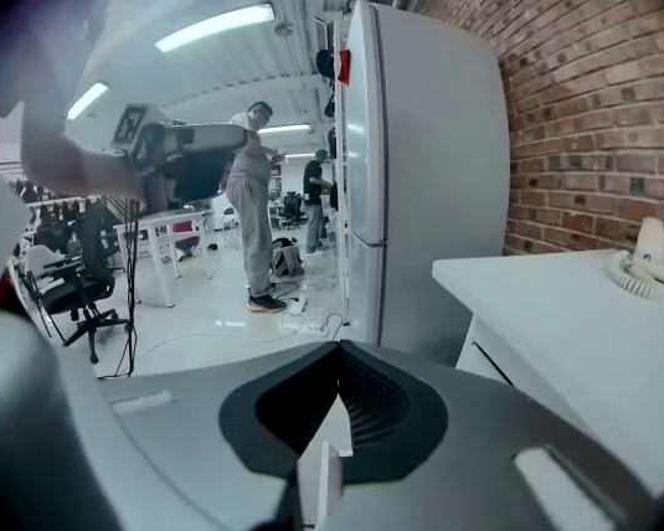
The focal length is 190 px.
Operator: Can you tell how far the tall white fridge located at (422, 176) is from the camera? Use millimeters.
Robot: ~472 mm
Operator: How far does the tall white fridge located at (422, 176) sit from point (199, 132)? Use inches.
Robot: ~20.8 in
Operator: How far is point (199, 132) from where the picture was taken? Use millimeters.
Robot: ~171 mm
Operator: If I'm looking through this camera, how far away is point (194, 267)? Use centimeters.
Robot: ~249.0 cm
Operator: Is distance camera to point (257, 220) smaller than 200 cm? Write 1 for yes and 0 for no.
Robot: 1
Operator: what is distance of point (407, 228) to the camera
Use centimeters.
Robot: ~52.2 cm
